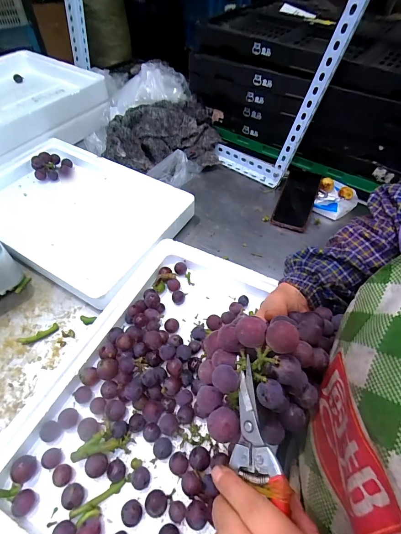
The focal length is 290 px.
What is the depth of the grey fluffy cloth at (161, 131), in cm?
74.3
